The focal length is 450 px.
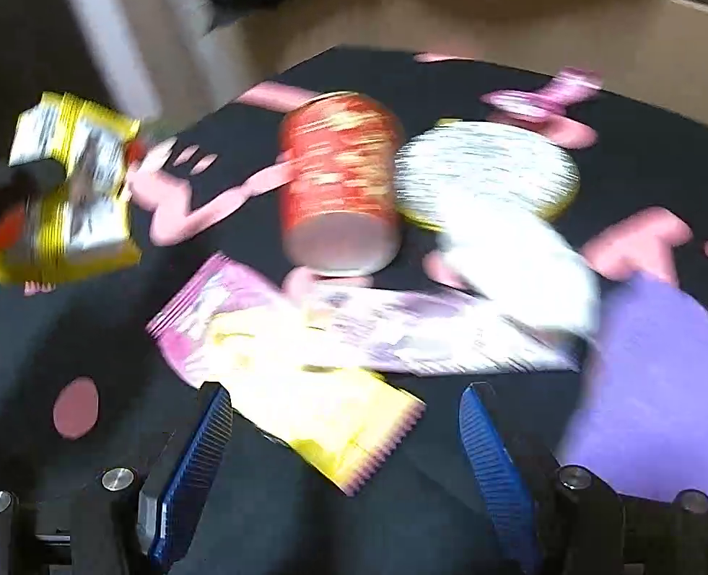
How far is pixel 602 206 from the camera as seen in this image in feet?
0.707

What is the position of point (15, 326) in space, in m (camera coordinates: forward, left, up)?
(0.278, 0.269, -0.033)

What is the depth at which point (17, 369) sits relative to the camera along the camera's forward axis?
0.242 metres

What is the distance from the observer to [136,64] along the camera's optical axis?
5.642 feet

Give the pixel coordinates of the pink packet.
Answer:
(276,356)

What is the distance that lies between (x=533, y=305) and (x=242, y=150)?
0.951 feet

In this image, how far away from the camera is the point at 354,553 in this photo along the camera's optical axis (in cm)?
13.4

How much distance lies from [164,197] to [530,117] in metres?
0.289

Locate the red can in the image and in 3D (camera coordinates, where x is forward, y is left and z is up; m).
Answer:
(341,175), at (0.200, 0.006, 0.051)

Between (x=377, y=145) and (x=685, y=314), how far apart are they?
162 mm

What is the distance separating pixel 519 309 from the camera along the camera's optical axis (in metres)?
0.163

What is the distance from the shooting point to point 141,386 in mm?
209

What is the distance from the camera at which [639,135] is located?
0.824 ft

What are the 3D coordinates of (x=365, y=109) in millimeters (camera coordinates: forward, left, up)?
(222, -6, 94)

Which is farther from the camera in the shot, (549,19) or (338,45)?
(338,45)

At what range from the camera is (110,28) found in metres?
1.543

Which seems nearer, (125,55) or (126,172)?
(126,172)

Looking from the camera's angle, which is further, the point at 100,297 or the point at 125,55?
the point at 125,55

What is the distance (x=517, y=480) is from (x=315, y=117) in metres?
0.196
